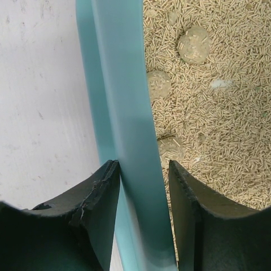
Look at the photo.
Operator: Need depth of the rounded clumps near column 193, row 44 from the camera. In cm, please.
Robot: 20.5 cm
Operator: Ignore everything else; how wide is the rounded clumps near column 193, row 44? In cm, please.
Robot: 3.2 cm
